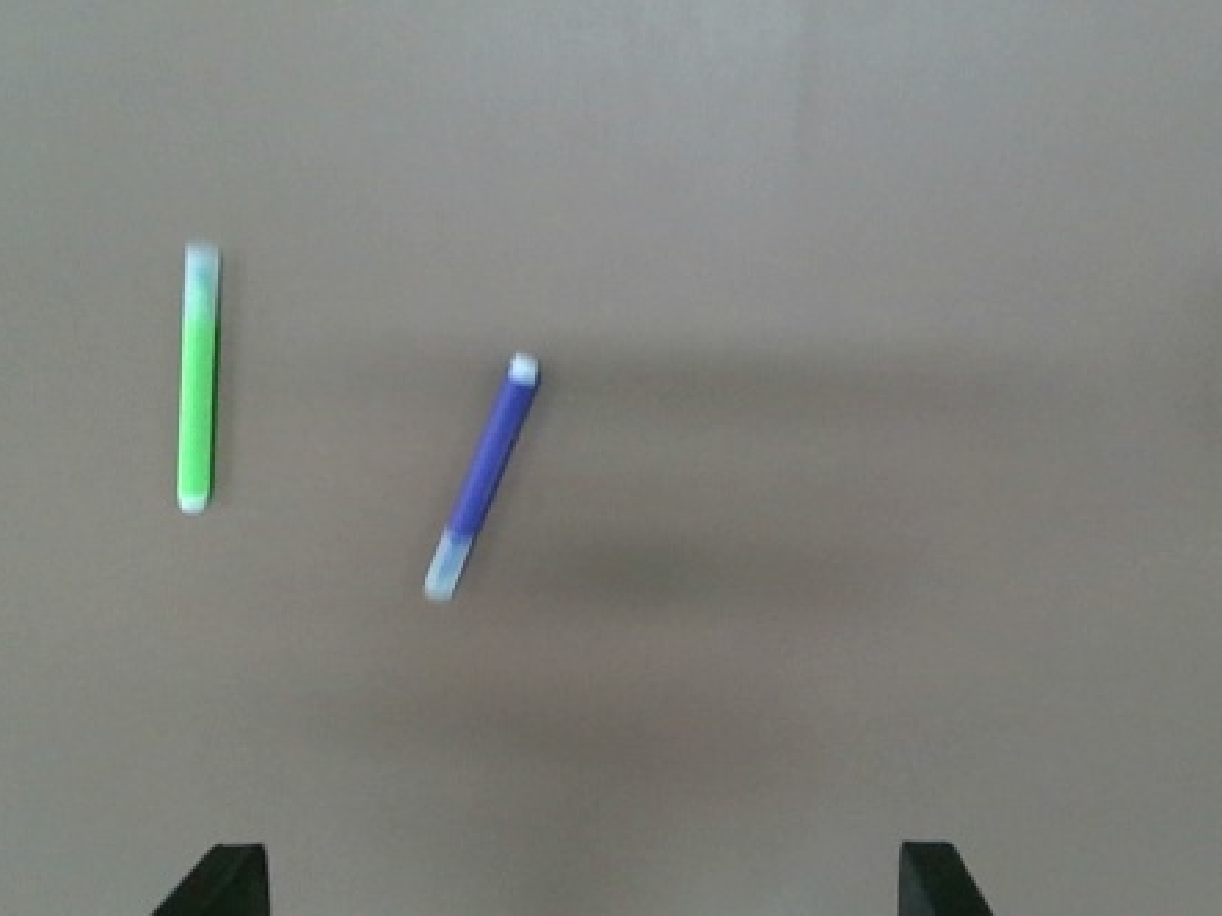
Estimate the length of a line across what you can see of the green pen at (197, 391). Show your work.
Real size: about 13.9 cm
Edge pixels: (193, 514), (202, 244)
Size in the image = sqrt((202 - 193)^2 + (514 - 244)^2) = 270 px
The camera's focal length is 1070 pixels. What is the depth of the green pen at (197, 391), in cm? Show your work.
Depth = focal length * real size / size in the image = 1070 * 13.9 / 270 = 55.1 cm
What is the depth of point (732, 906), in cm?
60.7
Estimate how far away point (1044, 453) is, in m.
0.518
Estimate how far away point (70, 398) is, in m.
0.540
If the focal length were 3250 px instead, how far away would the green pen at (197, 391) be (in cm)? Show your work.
Depth = focal length * real size / size in the image = 3250 * 13.9 / 270 = 167.3 cm
